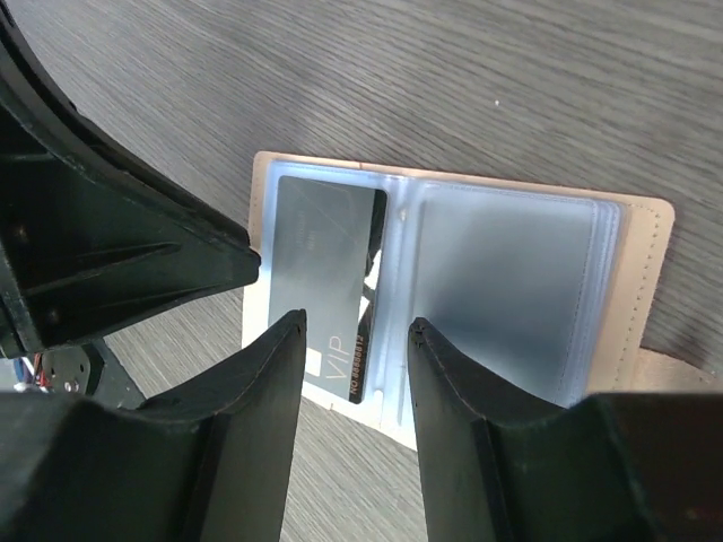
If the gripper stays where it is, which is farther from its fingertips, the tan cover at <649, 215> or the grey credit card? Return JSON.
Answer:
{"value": "tan cover"}
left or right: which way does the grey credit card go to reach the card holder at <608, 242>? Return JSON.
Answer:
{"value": "right"}
